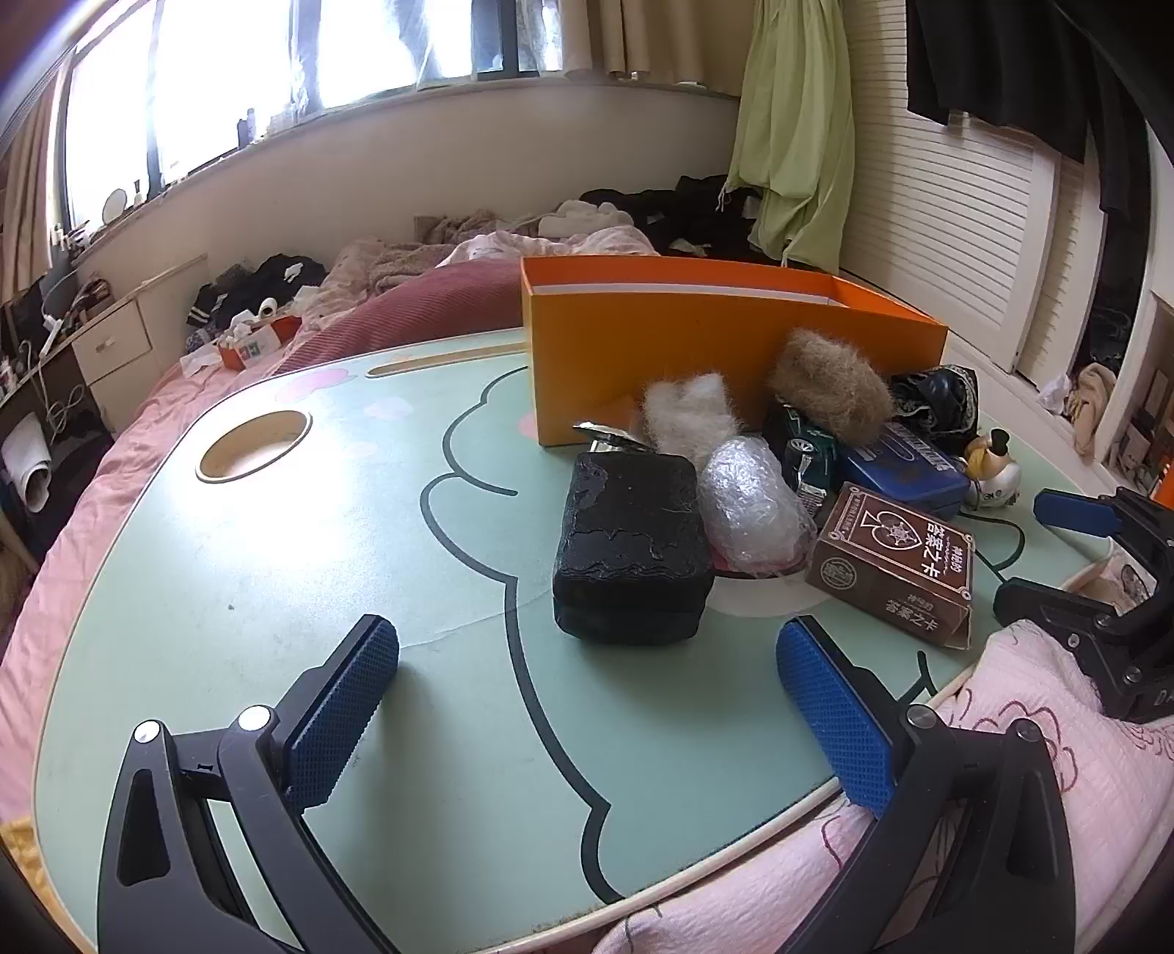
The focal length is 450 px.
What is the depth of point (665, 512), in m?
0.115
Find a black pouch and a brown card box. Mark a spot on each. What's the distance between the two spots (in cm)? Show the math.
Black pouch: pixel (631, 547), depth ≈ 10.5 cm
Brown card box: pixel (891, 565), depth ≈ 10.9 cm
Gap in the image plane ≈ 7.9 cm
Depth gap = 10.9 − 10.5 = 0.4 cm
Straight-line distance = √(gap in the image plane² + depth gap²) = √(7.9² + 0.4²) = 7.9 cm
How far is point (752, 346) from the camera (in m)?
0.174
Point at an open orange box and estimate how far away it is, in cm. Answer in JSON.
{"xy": [660, 359], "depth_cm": 17.3}
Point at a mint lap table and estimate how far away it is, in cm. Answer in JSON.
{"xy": [293, 558], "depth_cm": 14.1}
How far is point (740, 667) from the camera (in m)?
0.108
